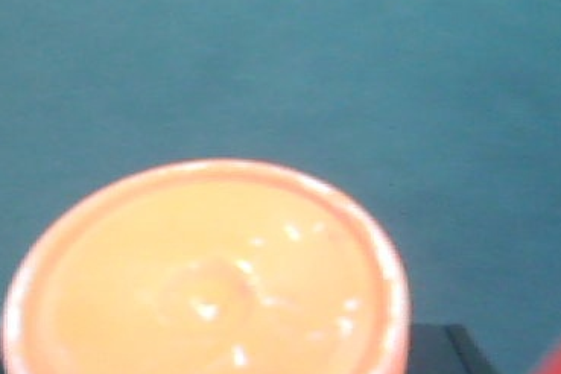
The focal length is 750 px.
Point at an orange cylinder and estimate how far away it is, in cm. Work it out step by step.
Pixel: (206, 307)
Endpoints: (2, 359), (406, 359)
Size in the image = 406 - 2 = 404 px
Physical size ≈ 4.7 cm
Depth = focal length × physical size / size in the image = 750 × 4.7 / 404 = 8.7 cm
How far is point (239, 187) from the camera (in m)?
0.105
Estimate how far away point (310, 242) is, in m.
0.098
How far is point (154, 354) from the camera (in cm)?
8.7
